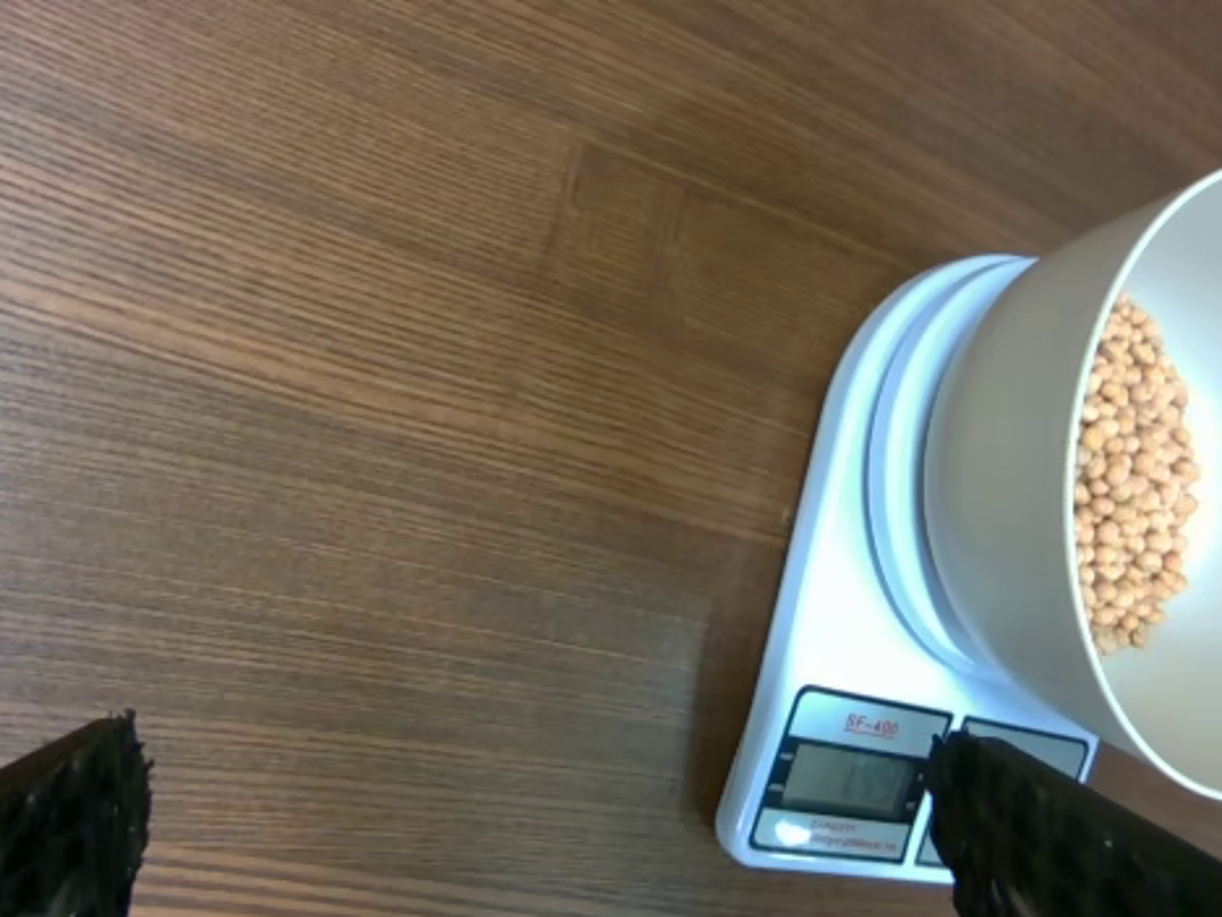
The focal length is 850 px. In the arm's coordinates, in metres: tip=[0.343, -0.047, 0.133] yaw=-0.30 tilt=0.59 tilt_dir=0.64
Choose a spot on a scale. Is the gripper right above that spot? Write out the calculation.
Scale: at (881, 675)
Where the gripper would land: (363, 599)
Gap right in the image ~ 0.161 m
Gap up in the image ~ -0.029 m
Image right, in the arm's axes = (cos(yaw), sin(yaw)) = (cos(-0.30), sin(-0.30)) = (0.955, -0.296)
Image up, in the arm's axes = (-sin(yaw), cos(yaw)) = (0.296, 0.955)
Move = gap right * image right + gap up * image up = 0.161 * (0.955, -0.296) + (-0.029) * (0.296, 0.955) = (0.145, -0.075) m
New position = tip + move = (0.343, -0.047) + (0.145, -0.075) = (0.488, -0.122) m
Length of the move = sqrt(0.145**2 + (-0.075)**2) = 0.163 m
Lined up (within 0.02 m)? 0.163 >= 0.02, so no
